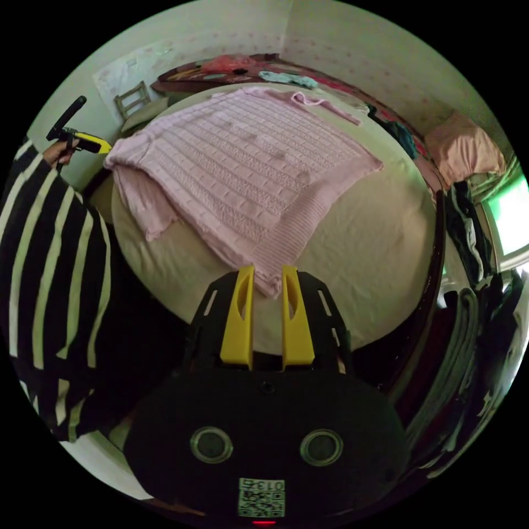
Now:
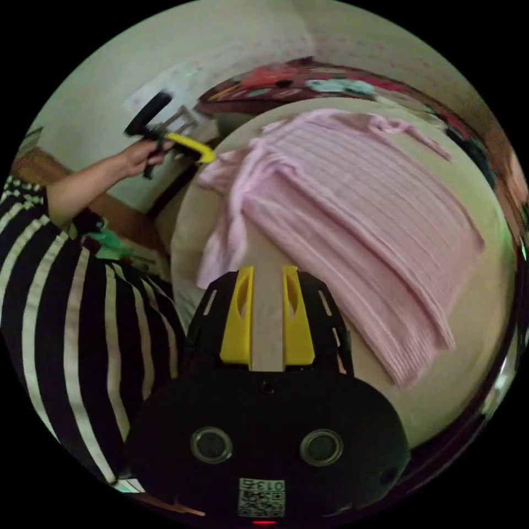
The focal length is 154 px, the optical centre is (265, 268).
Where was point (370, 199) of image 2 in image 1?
[274, 129]
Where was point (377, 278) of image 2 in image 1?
[274, 161]
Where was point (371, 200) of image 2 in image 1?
[275, 129]
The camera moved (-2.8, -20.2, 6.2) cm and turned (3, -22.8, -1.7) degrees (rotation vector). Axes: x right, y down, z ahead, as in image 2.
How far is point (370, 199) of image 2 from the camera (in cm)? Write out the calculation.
In image 1: (274, 129)
Lens distortion: too large to triangulate
Depth ≈ 20.1 cm
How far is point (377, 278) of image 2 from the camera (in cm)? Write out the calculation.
In image 1: (274, 161)
Lens distortion: too large to triangulate
Depth ≈ 17.4 cm
